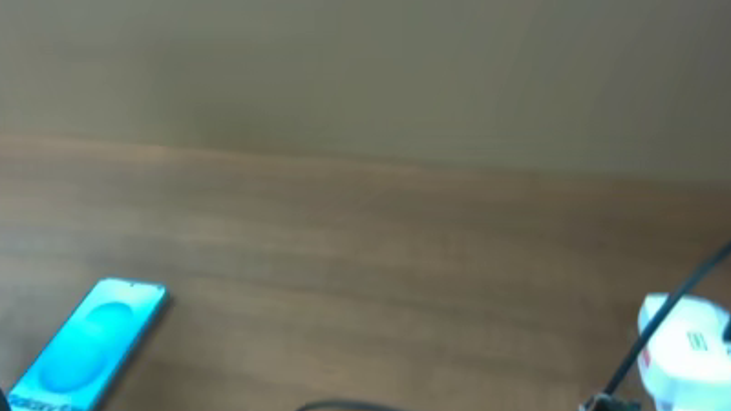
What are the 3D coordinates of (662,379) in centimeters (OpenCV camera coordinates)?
(17.6, 10.4, 37.4)

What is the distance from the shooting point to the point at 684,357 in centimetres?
36.9

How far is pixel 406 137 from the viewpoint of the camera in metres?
0.668

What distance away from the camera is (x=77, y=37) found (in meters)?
0.664

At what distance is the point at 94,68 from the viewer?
68.4 centimetres

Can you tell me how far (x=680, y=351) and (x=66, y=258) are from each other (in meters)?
0.497

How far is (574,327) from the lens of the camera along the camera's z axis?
18.34 inches

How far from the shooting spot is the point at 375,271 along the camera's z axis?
1.707 feet

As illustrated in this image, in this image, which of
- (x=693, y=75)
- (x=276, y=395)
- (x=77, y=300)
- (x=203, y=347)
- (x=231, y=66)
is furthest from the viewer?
(x=231, y=66)

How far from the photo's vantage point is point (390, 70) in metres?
0.629

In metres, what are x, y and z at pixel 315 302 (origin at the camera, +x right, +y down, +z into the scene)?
(-0.043, 0.079, 0.485)

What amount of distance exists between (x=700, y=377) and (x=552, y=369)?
0.307 feet

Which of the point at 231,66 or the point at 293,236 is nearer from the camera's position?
the point at 293,236

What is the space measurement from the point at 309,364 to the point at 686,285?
0.997 ft

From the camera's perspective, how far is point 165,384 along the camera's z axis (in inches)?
16.16

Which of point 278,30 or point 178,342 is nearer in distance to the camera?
point 178,342

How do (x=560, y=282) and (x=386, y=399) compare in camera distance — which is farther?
(x=560, y=282)

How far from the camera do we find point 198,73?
2.182ft

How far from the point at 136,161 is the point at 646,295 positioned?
1.795 feet

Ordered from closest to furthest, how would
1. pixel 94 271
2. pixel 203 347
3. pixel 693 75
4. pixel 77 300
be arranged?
pixel 203 347 < pixel 77 300 < pixel 94 271 < pixel 693 75

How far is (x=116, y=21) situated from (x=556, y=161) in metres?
0.510

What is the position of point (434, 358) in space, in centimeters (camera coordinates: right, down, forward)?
(4.8, 11.1, 43.6)

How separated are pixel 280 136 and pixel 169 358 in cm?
33.2
